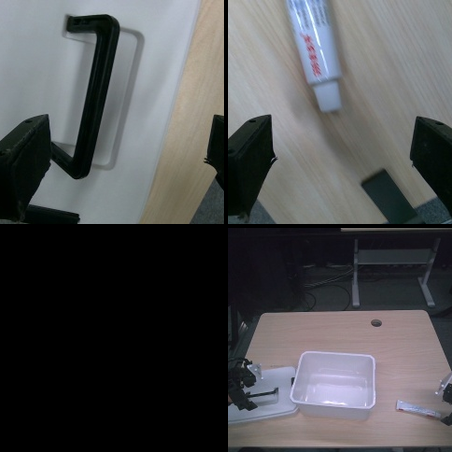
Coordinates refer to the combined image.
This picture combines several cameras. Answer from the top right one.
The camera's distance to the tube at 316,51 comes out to 11.4 centimetres.
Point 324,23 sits 11.4 centimetres from the camera.
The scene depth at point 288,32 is 12.6 centimetres.
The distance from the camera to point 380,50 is 13.4 centimetres.
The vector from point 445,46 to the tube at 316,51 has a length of 8.5 centimetres.
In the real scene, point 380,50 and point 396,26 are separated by 1.7 centimetres, point to point.
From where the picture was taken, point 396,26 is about 13.1 centimetres away.
